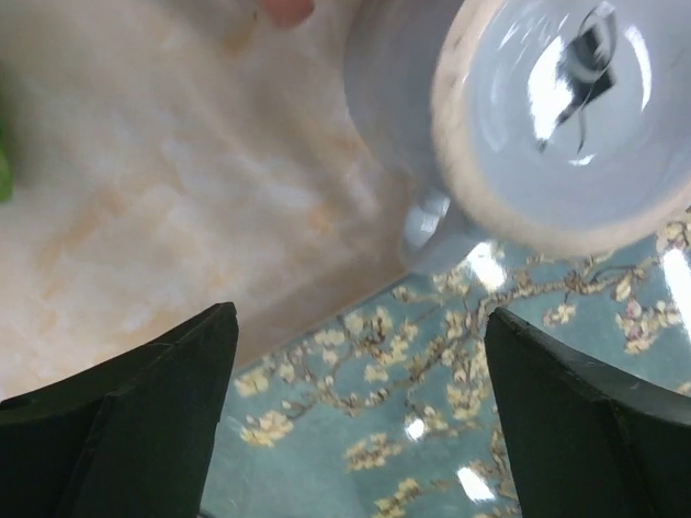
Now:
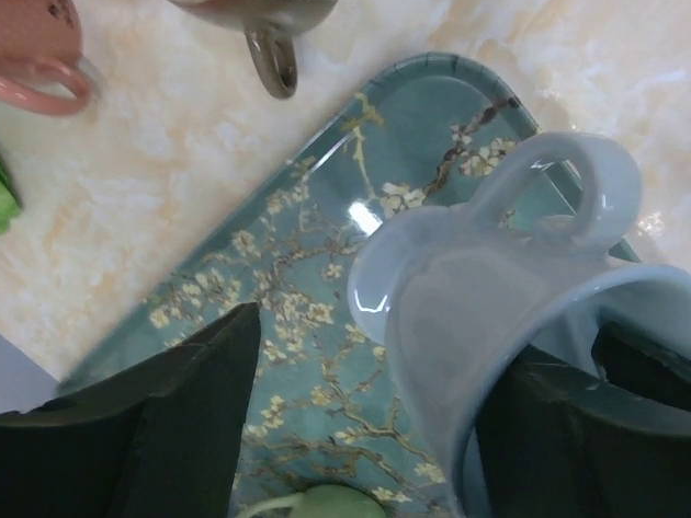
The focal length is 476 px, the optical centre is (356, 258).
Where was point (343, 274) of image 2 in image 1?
[573, 318]
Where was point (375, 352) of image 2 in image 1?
hidden
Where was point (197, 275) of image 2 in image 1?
[349, 316]
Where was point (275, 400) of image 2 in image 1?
[405, 485]
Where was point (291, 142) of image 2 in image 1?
hidden
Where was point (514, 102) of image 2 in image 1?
out of view
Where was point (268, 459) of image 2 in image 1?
out of view
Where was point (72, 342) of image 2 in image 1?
hidden
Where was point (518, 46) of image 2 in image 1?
out of view
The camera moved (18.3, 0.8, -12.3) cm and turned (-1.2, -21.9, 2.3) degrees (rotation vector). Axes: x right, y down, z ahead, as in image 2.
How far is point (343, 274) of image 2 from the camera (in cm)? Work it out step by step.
Same point in image 1: (573, 318)
Lens distortion: small
Without the rotation = (573, 318) rotated by (1.2, 21.9, -2.3) degrees = (858, 309)
Shift in x = 858 - 343 = 515 px
Pixels from centre = 858 - 356 = 502 px
Depth = (focal length * move right - pixels from centre * move ahead) / shift = (476 * 18.3 - 502 * (-12.3)) / 515 = (8710.8 - (-6174.6)) / 515 = 14885.4 / 515 = 28.9 cm
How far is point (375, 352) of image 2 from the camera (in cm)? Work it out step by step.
Same point in image 1: hidden, so can't triangulate
Depth by eye: about 30.6 cm
